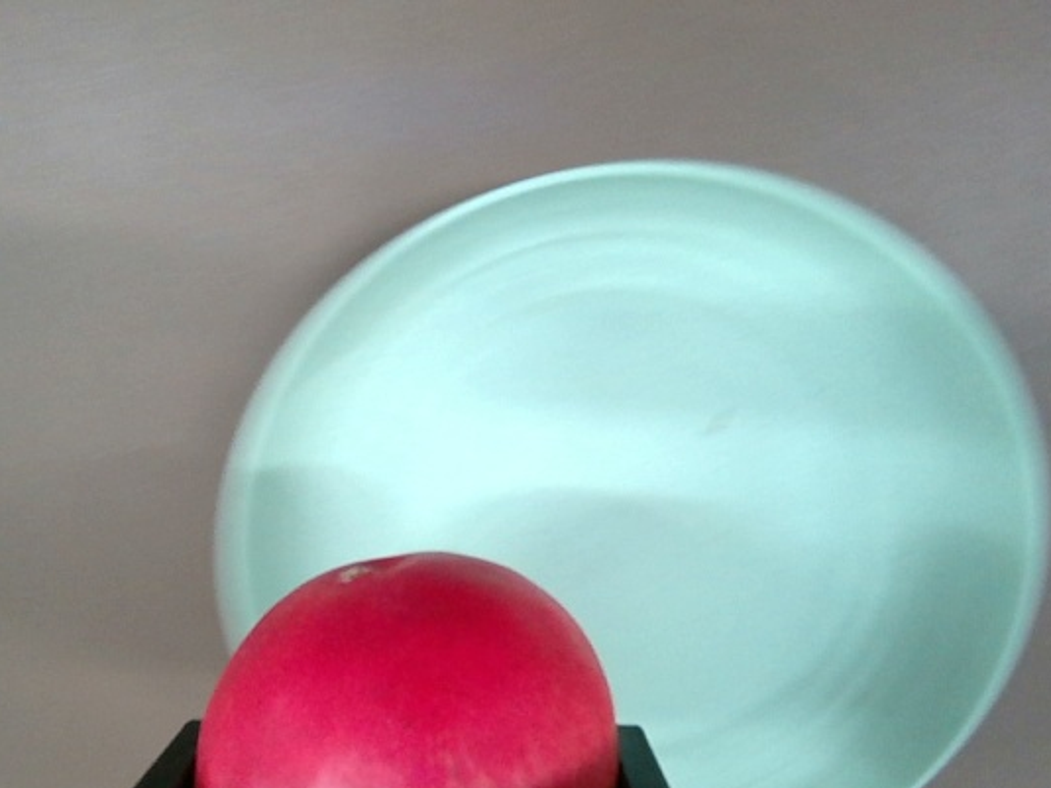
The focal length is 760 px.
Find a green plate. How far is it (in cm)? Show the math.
Pixel: (690, 394)
Edges: (298, 328), (1031, 617)
Size in pixels = √((1031 − 298)² + (617 − 328)²) = 788 px
True size ≈ 22.1 cm
Distance = focal length × true size / size in pixels = 760 × 22.1 / 788 = 21.3 cm
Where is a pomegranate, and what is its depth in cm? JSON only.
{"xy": [407, 775], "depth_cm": 10.6}
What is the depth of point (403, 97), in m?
0.20
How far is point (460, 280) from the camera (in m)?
0.21
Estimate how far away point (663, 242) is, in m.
0.21
